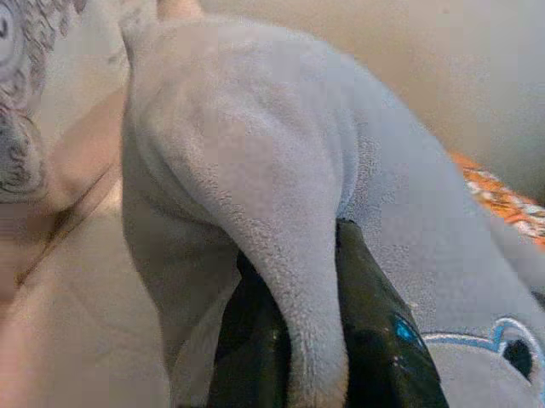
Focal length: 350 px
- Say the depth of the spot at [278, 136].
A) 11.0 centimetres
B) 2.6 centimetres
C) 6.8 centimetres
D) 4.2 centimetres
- C
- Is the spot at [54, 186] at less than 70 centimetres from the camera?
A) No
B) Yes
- B
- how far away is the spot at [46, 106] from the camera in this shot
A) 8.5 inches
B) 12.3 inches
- B
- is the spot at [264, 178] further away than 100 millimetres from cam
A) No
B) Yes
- A
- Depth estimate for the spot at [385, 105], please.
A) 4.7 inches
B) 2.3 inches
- A
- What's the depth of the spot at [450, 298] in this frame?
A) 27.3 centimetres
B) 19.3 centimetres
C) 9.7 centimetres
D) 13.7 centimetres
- C
